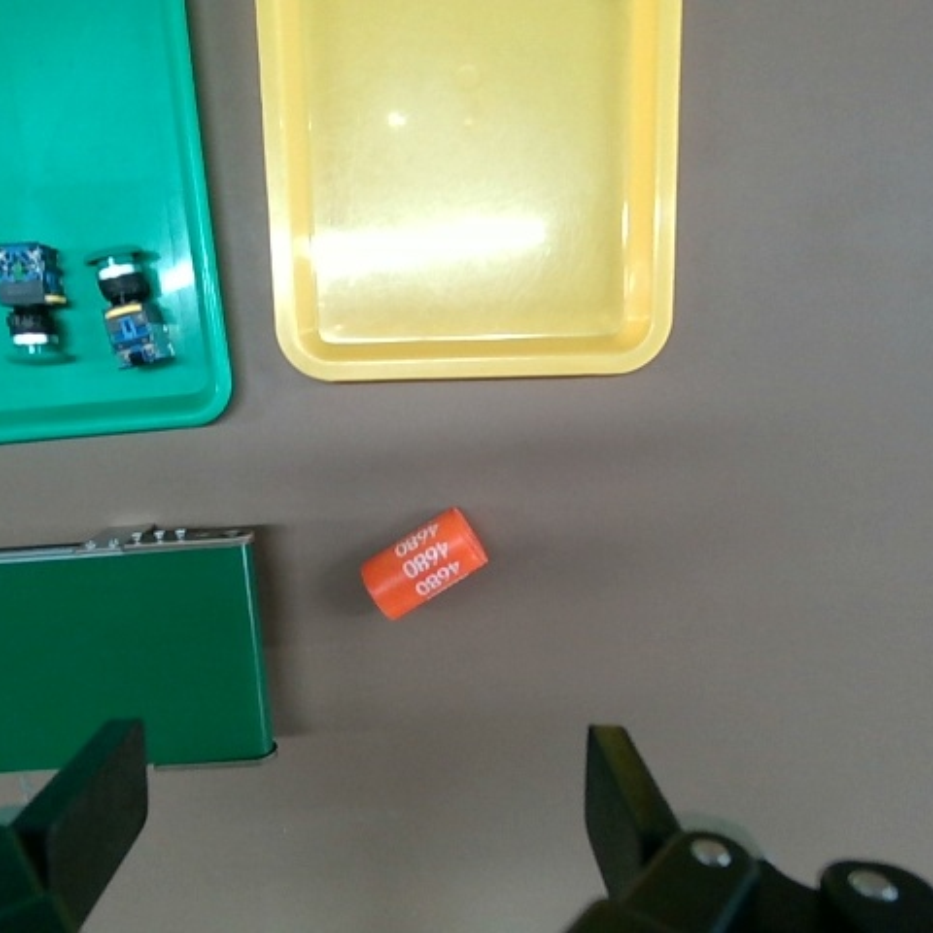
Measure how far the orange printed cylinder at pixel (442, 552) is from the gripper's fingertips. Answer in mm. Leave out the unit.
355
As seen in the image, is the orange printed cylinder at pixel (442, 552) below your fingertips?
no
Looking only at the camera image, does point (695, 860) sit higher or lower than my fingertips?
lower
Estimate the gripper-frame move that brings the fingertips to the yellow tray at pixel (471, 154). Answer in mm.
right by 47, then up by 230, then forward by 368
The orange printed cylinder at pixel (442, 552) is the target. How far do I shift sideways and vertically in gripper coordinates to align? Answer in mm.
right by 27, then down by 38
